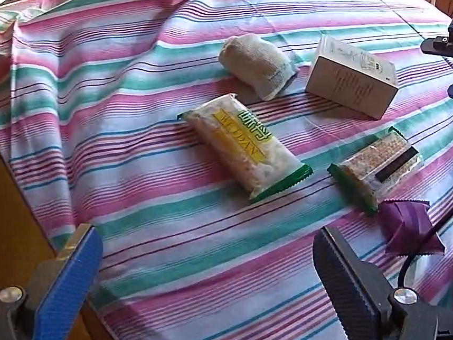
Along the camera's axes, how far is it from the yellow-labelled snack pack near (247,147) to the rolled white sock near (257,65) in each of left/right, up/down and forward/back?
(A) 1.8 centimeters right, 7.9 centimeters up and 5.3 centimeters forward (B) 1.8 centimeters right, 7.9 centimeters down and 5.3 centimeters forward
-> A
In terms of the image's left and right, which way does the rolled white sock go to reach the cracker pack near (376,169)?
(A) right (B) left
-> A
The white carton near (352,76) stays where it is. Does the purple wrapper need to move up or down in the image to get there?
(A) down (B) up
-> B
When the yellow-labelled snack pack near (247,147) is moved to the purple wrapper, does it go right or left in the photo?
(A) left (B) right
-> B
